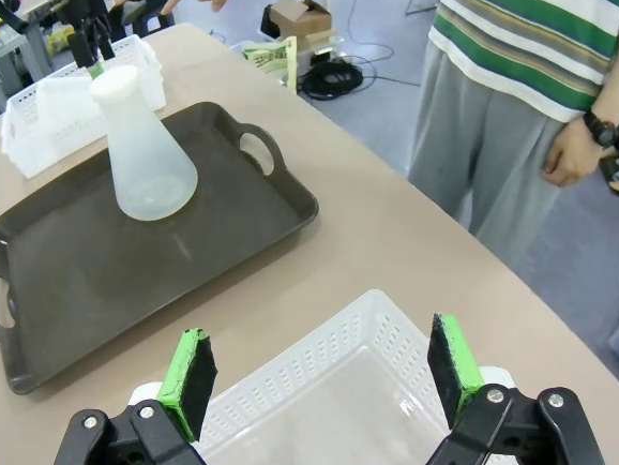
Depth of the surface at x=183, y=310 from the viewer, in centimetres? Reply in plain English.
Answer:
Seen from the camera, the surface at x=183, y=310 lies at a depth of 36.9cm.
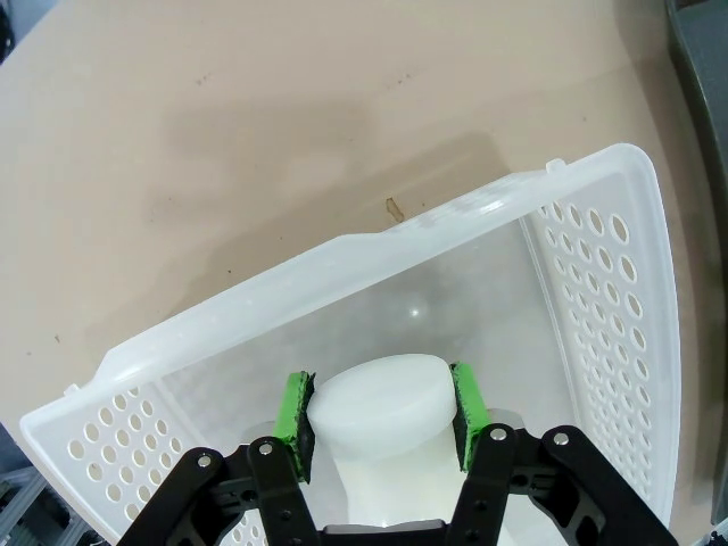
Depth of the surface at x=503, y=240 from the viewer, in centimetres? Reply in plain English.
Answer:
Seen from the camera, the surface at x=503, y=240 lies at a depth of 15.4cm.
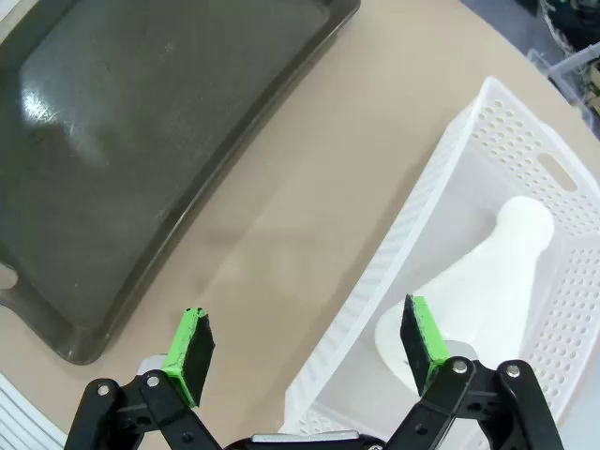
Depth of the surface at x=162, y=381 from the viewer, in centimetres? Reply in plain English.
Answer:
Seen from the camera, the surface at x=162, y=381 lies at a depth of 8.9cm.
